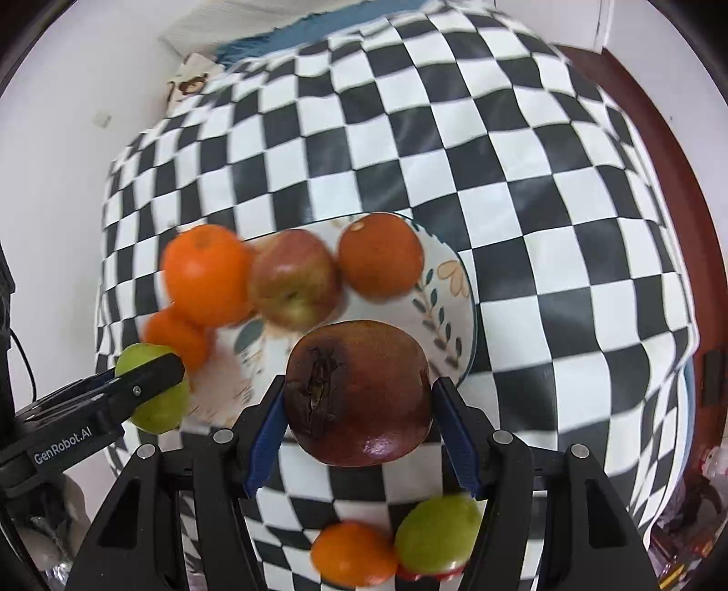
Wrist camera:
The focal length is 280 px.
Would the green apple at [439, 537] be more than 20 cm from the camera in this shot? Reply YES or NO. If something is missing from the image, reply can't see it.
NO
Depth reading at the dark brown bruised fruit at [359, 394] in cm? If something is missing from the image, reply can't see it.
I'd say 8.9 cm.
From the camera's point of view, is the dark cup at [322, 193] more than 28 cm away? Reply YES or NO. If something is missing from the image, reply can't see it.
can't see it
